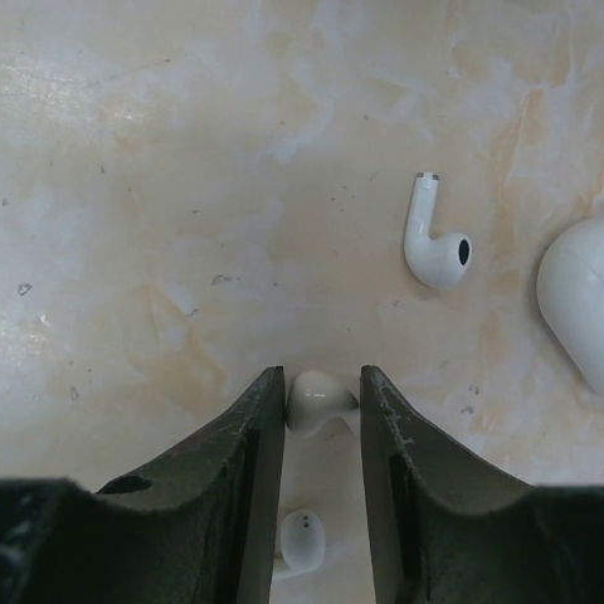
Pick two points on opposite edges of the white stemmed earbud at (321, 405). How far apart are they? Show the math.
Actual size: about 1.5 cm
Edges: (321, 372), (322, 425)
Size in the image = sqrt((322 - 321)^2 + (425 - 372)^2) = 53 px
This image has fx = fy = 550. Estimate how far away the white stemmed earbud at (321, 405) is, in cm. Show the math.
Depth = focal length * actual size / size in the image = 550 * 1.5 / 53 = 15.6 cm
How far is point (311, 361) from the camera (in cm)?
15.4
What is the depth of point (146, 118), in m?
0.13
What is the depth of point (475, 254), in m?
0.16
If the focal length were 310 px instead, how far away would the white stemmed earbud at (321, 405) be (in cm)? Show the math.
Depth = focal length * actual size / size in the image = 310 * 1.5 / 53 = 8.8 cm
